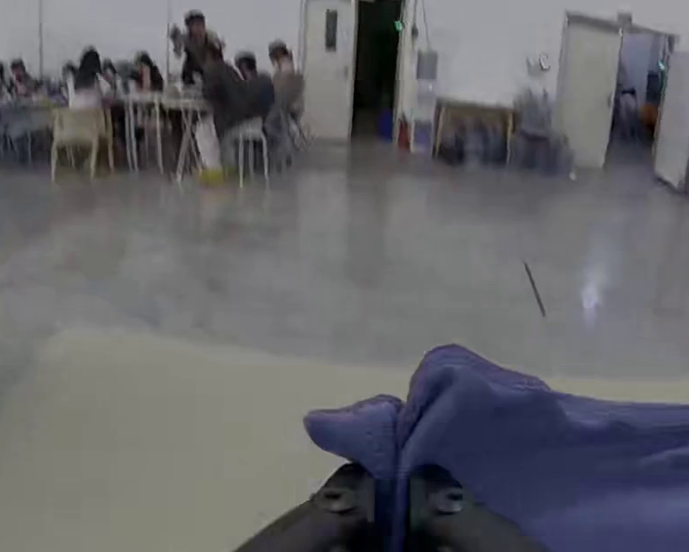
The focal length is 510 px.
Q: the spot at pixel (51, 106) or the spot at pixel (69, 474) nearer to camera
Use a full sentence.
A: Of the spot at pixel (51, 106) and the spot at pixel (69, 474), the shallower in depth is the spot at pixel (69, 474).
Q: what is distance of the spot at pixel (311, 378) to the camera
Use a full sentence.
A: The spot at pixel (311, 378) is at a depth of 1.08 m.
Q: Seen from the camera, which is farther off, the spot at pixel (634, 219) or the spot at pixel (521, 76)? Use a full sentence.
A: When the spot at pixel (634, 219) and the spot at pixel (521, 76) are compared by camera distance, the farther is the spot at pixel (521, 76).
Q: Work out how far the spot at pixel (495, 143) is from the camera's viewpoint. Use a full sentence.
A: The spot at pixel (495, 143) is at a depth of 6.08 m.
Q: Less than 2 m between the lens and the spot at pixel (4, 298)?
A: nope
